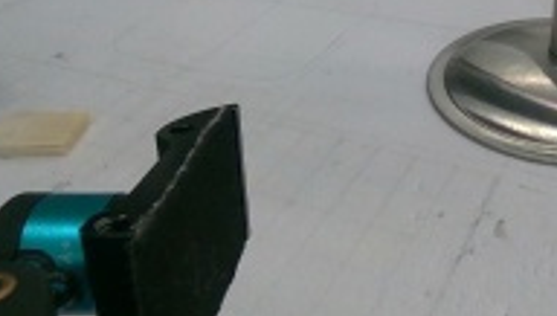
the brush near column 33, row 131/pixel column 448, row 160 closer to camera:
Pixel column 448, row 160
pixel column 514, row 273 distance to camera:
22.1 centimeters
pixel column 514, row 273 ↔ pixel column 387, row 215 distance:
5.8 centimeters
pixel column 279, row 97 depth (from camera):
34.5 centimeters
